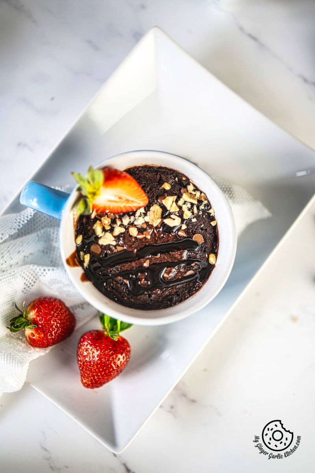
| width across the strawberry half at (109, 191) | 1 in |
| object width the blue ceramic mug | 4 in |
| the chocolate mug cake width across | 3 in |
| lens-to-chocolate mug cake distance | 12 in |
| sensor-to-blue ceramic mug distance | 12 in |
